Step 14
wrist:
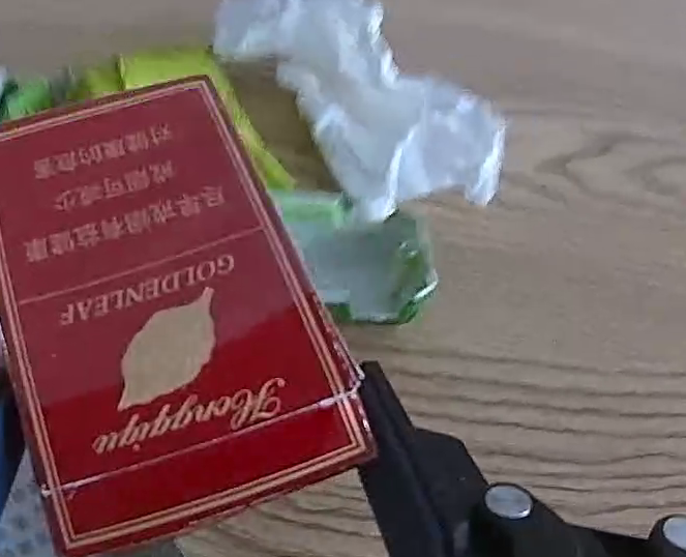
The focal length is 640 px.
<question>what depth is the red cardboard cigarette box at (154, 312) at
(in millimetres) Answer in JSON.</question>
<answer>{"result_mm": 106}</answer>
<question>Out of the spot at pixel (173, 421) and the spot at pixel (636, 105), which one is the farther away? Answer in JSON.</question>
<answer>{"result": "spot at pixel (636, 105)"}</answer>
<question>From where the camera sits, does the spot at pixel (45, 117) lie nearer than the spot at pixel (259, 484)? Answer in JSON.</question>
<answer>{"result": false}</answer>
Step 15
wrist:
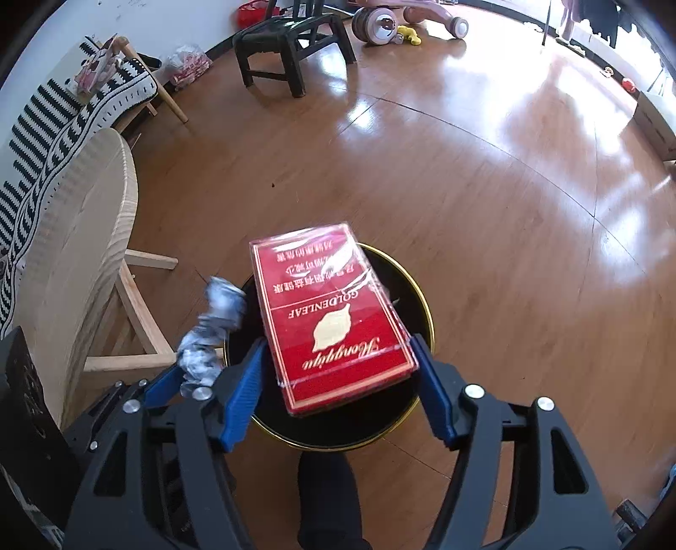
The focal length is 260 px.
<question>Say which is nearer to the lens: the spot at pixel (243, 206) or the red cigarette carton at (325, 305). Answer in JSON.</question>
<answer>{"result": "red cigarette carton at (325, 305)"}</answer>
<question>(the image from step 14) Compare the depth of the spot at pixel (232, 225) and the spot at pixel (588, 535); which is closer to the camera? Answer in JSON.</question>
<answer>{"result": "spot at pixel (588, 535)"}</answer>
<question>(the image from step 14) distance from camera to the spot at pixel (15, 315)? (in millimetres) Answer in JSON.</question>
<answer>{"result_mm": 101}</answer>
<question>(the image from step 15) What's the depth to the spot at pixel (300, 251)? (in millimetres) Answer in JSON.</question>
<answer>{"result_mm": 127}</answer>
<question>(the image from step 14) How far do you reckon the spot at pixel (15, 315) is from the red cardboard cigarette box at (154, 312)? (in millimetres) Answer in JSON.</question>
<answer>{"result_mm": 25}</answer>
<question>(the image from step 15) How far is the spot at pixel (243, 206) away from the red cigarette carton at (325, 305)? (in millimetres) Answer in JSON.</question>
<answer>{"result_mm": 656}</answer>
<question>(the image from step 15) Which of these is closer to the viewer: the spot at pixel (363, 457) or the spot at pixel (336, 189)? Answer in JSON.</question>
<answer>{"result": "spot at pixel (363, 457)"}</answer>
